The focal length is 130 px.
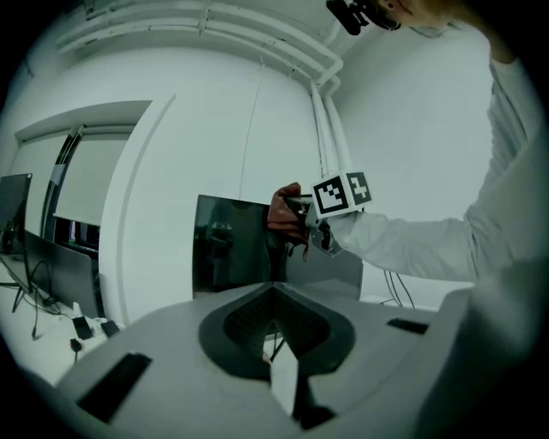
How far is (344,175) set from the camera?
171 millimetres

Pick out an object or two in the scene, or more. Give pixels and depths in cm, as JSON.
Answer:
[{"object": "monitor", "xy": [227, 249], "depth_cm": 27.9}, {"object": "cloth", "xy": [282, 214], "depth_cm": 28.7}]

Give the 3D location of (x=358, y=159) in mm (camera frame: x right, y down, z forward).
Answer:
(738, -527, 957)

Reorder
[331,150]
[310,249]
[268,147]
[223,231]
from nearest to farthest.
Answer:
[223,231] < [310,249] < [268,147] < [331,150]

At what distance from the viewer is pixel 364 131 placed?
902 millimetres

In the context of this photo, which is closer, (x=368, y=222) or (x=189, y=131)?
(x=368, y=222)

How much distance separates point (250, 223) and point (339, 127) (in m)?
1.23

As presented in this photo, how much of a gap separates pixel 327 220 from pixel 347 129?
4.650ft

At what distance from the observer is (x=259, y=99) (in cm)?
69.5

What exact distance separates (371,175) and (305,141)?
0.58 m

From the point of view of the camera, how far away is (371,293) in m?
0.73

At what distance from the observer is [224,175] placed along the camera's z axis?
537 mm

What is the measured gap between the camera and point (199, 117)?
0.51 meters

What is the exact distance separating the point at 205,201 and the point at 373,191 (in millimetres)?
1079

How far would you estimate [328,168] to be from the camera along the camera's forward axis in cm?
74.3

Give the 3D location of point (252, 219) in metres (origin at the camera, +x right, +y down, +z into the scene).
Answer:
(-0.050, 0.000, 0.306)

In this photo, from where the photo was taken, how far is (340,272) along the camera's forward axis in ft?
1.37

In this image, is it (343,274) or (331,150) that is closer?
(343,274)
